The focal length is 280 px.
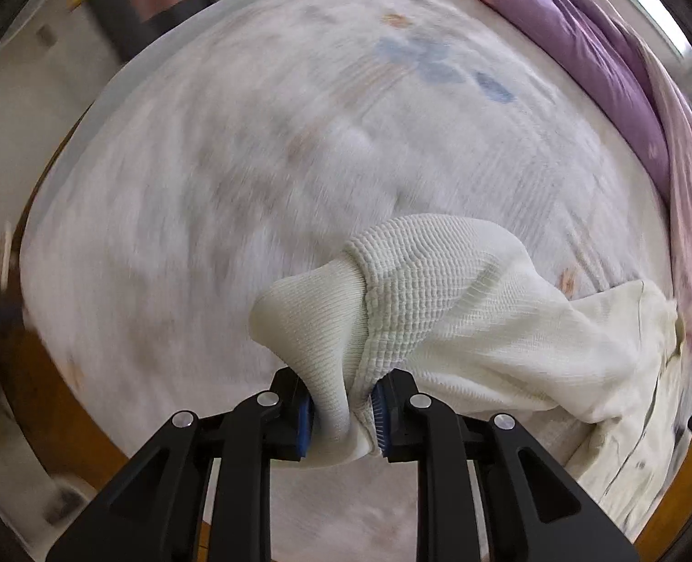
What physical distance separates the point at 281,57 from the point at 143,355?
1.166ft

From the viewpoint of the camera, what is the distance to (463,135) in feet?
0.85

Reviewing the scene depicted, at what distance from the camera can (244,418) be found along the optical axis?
2.72 inches

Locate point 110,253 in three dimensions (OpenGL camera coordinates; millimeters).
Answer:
(-245, 27, -212)

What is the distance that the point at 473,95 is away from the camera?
0.27 meters

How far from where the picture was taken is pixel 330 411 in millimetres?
90

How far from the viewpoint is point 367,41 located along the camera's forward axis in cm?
25.7

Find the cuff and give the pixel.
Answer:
(315, 320)

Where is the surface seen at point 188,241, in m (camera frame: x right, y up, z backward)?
(-0.144, 0.036, -0.225)

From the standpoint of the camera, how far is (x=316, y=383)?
0.09 meters

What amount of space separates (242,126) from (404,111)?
0.17 m

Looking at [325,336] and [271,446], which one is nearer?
[271,446]

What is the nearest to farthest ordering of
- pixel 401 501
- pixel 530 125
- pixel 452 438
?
pixel 452 438
pixel 401 501
pixel 530 125

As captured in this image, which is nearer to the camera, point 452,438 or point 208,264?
point 452,438

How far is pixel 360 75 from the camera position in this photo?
0.25 metres

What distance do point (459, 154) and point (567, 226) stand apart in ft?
0.56

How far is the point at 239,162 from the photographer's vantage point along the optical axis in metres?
0.23

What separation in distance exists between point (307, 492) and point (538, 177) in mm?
435
